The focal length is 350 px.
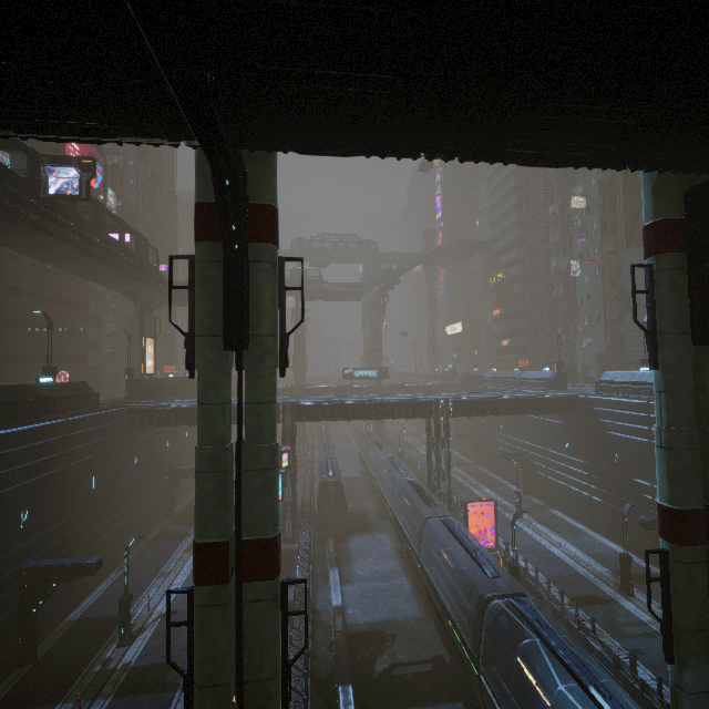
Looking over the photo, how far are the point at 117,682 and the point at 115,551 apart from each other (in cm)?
1236

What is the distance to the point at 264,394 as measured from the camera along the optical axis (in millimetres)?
9594

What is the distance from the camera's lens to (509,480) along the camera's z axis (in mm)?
45094

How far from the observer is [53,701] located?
52.1ft

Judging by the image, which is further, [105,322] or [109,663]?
[105,322]

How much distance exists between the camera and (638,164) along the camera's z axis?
983 cm

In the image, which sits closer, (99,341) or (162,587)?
(162,587)

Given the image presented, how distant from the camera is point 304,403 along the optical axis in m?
30.1

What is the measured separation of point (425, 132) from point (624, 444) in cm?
3040

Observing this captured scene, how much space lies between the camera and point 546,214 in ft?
176

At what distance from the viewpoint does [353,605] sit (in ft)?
77.7

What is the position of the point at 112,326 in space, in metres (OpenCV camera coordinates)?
(-33.74, -3.94, 49.41)

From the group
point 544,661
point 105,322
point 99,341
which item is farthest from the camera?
point 105,322

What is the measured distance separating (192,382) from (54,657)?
30232 mm

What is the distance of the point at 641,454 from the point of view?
1052 inches

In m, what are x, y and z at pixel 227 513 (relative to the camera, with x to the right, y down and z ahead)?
(-3.33, 4.18, 9.31)

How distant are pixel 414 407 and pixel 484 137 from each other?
1001 inches

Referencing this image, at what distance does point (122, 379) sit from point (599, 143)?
56.3 meters

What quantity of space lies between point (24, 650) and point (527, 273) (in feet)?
218

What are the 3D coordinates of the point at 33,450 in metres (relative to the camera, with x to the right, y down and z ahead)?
(-17.15, 5.12, 18.95)

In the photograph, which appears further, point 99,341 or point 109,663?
point 99,341

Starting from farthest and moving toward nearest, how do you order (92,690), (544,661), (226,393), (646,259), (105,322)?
(105,322), (92,690), (544,661), (646,259), (226,393)

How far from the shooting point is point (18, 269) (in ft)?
103
